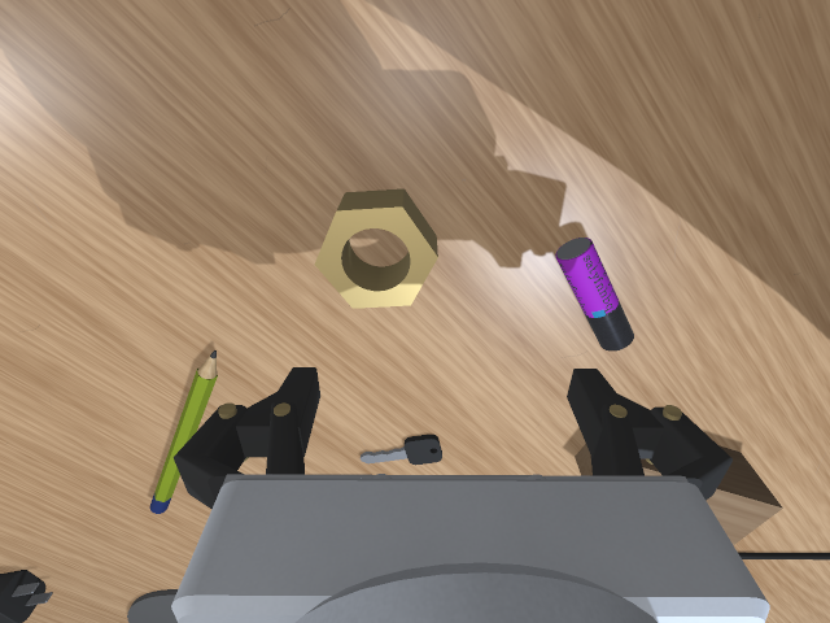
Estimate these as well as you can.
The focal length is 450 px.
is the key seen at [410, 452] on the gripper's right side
No
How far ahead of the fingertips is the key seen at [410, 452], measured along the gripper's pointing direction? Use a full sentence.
For the fingertips to be even with the key seen at [410, 452], the arm must advance 2 inches.
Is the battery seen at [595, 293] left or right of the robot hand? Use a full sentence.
For alignment with the battery seen at [595, 293], the direction of travel is right.
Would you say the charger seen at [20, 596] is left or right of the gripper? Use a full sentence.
For alignment with the charger seen at [20, 596], the direction of travel is left.
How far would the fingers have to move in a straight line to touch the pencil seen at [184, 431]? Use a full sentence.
The gap from the gripper tips to the pencil seen at [184, 431] is around 6 inches.
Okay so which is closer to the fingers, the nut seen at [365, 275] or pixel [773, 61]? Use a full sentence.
The jaws are nearer to one of the nut seen at [365, 275] and pixel [773, 61], namely the nut seen at [365, 275].
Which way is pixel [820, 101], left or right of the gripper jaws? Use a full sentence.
The side of the gripper that pixel [820, 101] is on is the right.
